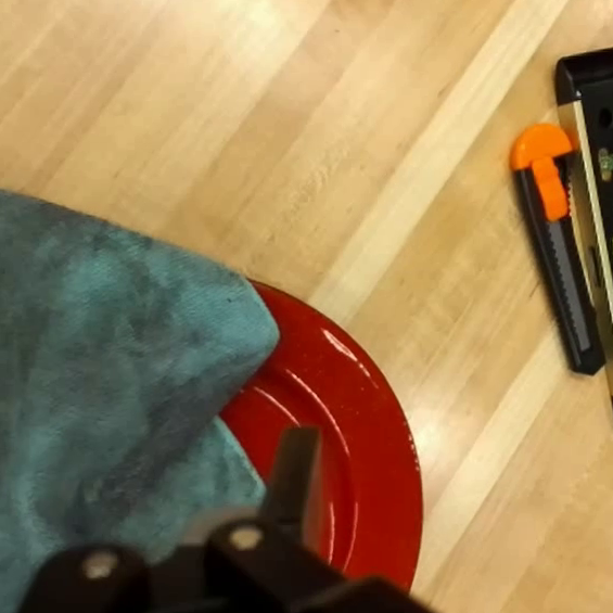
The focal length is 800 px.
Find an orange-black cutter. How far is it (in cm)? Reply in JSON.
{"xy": [541, 150], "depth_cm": 44.3}
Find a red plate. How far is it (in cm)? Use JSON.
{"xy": [320, 386], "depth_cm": 40.0}
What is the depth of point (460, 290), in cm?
44.5
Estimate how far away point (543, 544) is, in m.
0.485
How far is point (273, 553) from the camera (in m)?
0.110
